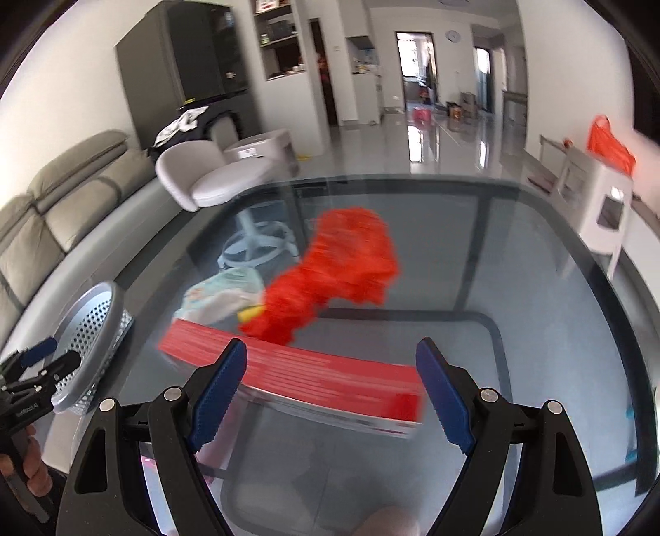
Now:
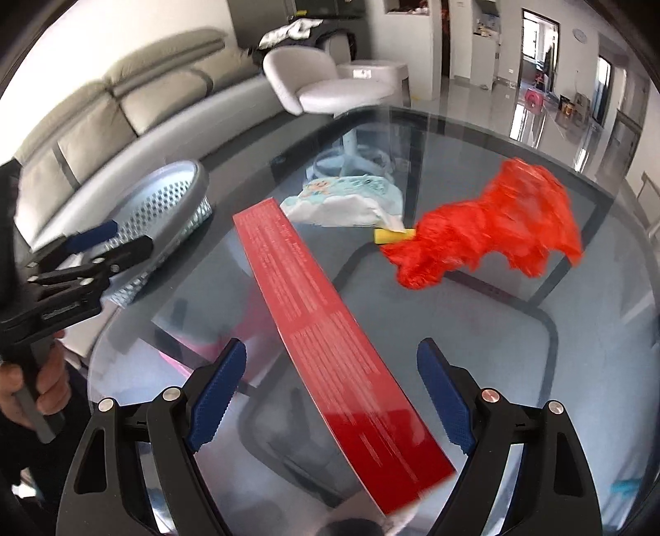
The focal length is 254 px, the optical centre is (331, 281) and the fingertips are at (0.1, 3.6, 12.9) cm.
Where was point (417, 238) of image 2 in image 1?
[264, 310]
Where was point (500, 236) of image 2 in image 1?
[318, 288]
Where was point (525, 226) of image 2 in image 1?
[331, 274]
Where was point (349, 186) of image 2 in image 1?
[216, 285]
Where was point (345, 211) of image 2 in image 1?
[219, 306]
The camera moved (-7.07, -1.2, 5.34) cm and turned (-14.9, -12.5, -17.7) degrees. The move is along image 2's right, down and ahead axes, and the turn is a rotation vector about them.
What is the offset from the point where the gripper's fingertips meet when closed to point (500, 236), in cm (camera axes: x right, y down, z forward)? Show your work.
In image 1: (318, 288)
Lens distortion: too large to triangulate
Depth ≈ 13.5 cm
Right of the camera ≈ 10.9 cm
Down from the camera ≈ -2.9 cm
Offset = (right, down, depth) − fingertips = (10.9, -2.9, 13.5) − (0.1, 3.6, 12.9) = (10.8, -6.5, 0.6) cm
Between the fingers? no
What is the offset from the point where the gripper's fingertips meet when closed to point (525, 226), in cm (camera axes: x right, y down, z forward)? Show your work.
In image 1: (331, 274)
Lens distortion: too large to triangulate
Depth ≈ 11.9 cm
Right of the camera ≈ 11.9 cm
Down from the camera ≈ -3.4 cm
Offset = (right, down, depth) − fingertips = (11.9, -3.4, 11.9) − (0.1, 3.6, 12.9) = (11.8, -7.0, -1.0) cm
Between the fingers? no
